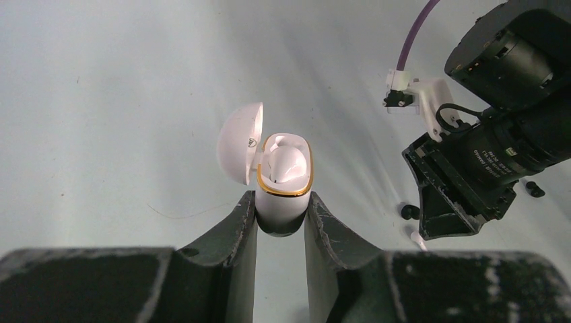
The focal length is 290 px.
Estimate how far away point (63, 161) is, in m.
0.343
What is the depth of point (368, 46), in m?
0.543
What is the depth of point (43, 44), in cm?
41.3
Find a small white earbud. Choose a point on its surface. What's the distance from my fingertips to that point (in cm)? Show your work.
Where the fingertips would meet: at (284, 199), depth ~ 14.9 cm
Small white earbud: at (286, 161), depth ~ 11.3 cm
Ahead = object depth - fingertip depth = 11.3 - 14.9 = -3.6 cm
Right of the fingertips ~ 0.1 cm
Down from the fingertips ~ -1.9 cm
Straight-line distance = sqrt(ahead**2 + right**2 + down**2) = sqrt((-3.6)**2 + 0.1**2 + (-1.9)**2) = 4.1 cm
